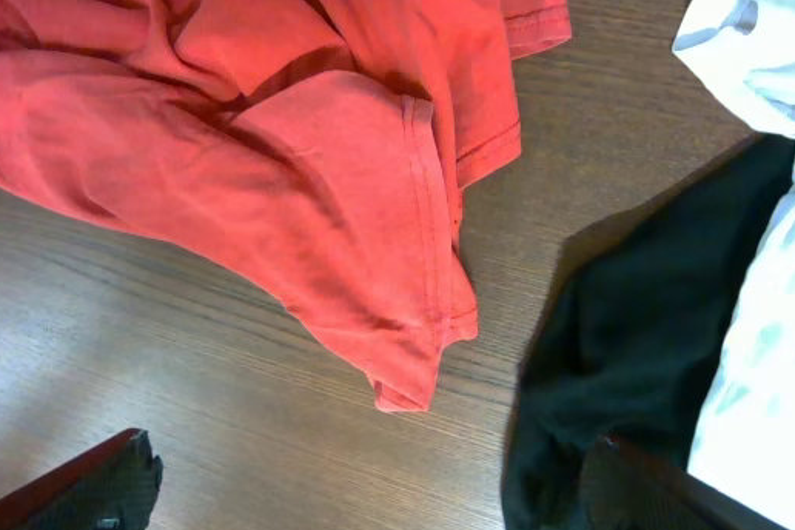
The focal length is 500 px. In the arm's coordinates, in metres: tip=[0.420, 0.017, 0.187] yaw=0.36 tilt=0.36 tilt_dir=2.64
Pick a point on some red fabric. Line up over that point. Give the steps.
Red fabric: pixel (268, 131)
Going straight down, the gripper lands at: (449, 289)
Error right in the picture ≈ -0.100 m
Error up in the picture ≈ 0.083 m
Picture right, in the arm's axes = (cos(yaw), sin(yaw)) = (cos(0.36), sin(0.36)) = (0.936, 0.352)
Picture up, in the arm's axes = (-sin(yaw), cos(yaw)) = (-0.352, 0.936)
Move = error right × picture right + error up × picture up = -0.100 × (0.936, 0.352) + 0.083 × (-0.352, 0.936) = (-0.123, 0.042) m
New position = tip + move = (0.420, 0.017) + (-0.123, 0.042) = (0.297, 0.059) m
Distance to move = √((-0.123)² + 0.042²) = 0.130 m
Lined up before moving (within 0.02 m)? 0.130 ≥ 0.02, so no
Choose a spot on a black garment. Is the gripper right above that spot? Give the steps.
Black garment: pixel (621, 367)
Going straight down, the gripper lands at: (449, 289)
Error right in the picture ≈ 0.085 m
Error up in the picture ≈ -0.034 m
Picture right, in the arm's axes = (cos(yaw), sin(yaw)) = (cos(0.36), sin(0.36)) = (0.936, 0.352)
Picture up, in the arm's axes = (-sin(yaw), cos(yaw)) = (-0.352, 0.936)
Move = error right × picture right + error up × picture up = 0.085 × (0.936, 0.352) + (-0.034) × (-0.352, 0.936) = (0.092, -0.002) m
New position = tip + move = (0.420, 0.017) + (0.092, -0.002) = (0.512, 0.015) m
Distance to move = √(0.092² + (-0.002)²) = 0.092 m
Lined up (within 0.02 m)? 0.092 ≥ 0.02, so no
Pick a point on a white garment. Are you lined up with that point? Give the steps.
White garment: pixel (771, 51)
Going straight down, the gripper lands at: (449, 289)
Error right in the picture ≈ 0.136 m
Error up in the picture ≈ 0.112 m
Picture right, in the arm's axes = (cos(yaw), sin(yaw)) = (cos(0.36), sin(0.36)) = (0.936, 0.352)
Picture up, in the arm's axes = (-sin(yaw), cos(yaw)) = (-0.352, 0.936)
Move = error right × picture right + error up × picture up = 0.136 × (0.936, 0.352) + 0.112 × (-0.352, 0.936) = (0.088, 0.153) m
New position = tip + move = (0.420, 0.017) + (0.088, 0.153) = (0.508, 0.170) m
Distance to move = √(0.088² + 0.153²) = 0.177 m
Lined up (within 0.02 m)? 0.177 ≥ 0.02, so no
